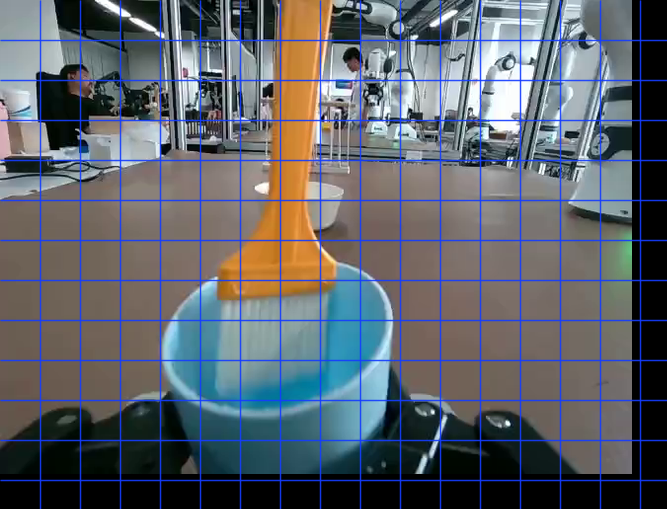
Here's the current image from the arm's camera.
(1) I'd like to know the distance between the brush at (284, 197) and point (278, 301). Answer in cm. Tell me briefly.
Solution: Best guess: 3.1 cm.
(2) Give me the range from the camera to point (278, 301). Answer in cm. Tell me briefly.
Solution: The depth is 11.3 cm.
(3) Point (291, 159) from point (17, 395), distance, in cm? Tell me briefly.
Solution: I'd say 19.7 cm.
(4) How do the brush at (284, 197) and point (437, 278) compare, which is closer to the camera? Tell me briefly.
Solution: Closer: the brush at (284, 197)
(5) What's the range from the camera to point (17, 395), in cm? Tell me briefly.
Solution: Estimated at 19.4 cm.
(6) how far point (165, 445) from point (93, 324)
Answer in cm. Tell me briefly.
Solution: Roughly 21.7 cm.
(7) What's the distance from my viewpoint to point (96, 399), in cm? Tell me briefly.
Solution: Estimated at 19.4 cm.
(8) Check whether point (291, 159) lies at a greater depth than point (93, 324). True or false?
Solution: False
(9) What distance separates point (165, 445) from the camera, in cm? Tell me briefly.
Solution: Around 8.1 cm.
